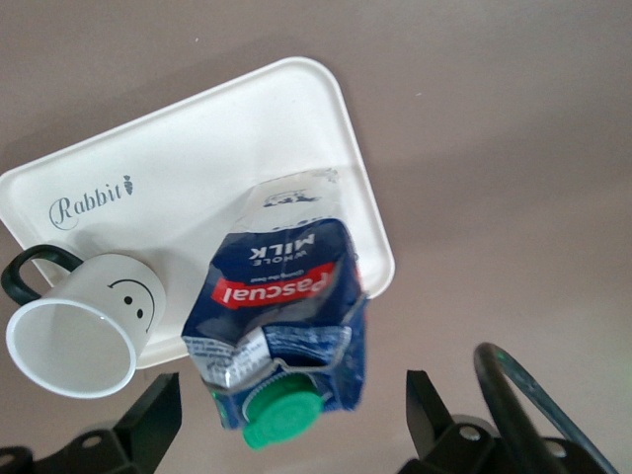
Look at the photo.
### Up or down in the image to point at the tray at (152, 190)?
In the picture, up.

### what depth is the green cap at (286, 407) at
Around 14.0 cm.

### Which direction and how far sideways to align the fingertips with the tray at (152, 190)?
12.8 cm left, approximately.

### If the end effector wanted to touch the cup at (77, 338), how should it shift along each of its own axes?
Move the gripper 18.8 cm left, 4.0 cm down and 14.9 cm forward.

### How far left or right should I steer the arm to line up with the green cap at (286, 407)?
0.1 cm left or so.

